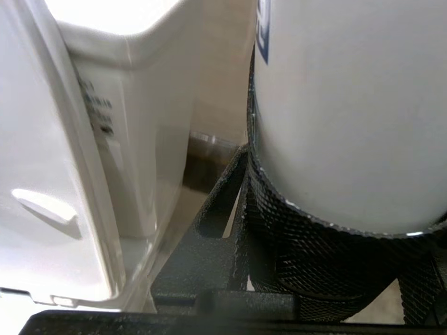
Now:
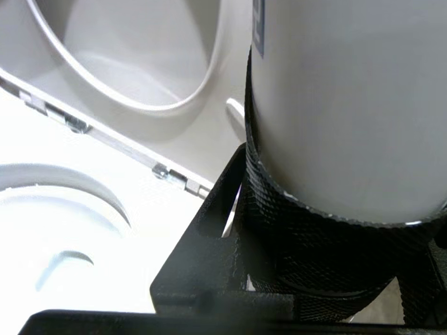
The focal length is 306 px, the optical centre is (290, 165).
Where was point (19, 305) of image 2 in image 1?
out of view
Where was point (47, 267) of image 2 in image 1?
out of view
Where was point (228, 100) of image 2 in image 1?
[16, 193]
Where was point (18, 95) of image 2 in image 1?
out of view
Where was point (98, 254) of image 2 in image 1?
out of view
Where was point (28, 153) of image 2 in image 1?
out of view
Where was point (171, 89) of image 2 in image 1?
out of view
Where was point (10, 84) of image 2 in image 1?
out of view
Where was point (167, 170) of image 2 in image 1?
[2, 286]
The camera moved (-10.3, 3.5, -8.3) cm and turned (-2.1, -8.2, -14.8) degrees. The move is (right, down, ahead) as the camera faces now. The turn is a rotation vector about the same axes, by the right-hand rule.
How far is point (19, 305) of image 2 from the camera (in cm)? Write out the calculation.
In image 1: out of view, so can't triangulate
Depth ≈ 47.9 cm
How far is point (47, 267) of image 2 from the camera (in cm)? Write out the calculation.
In image 1: out of view, so can't triangulate
Depth ≈ 52.2 cm
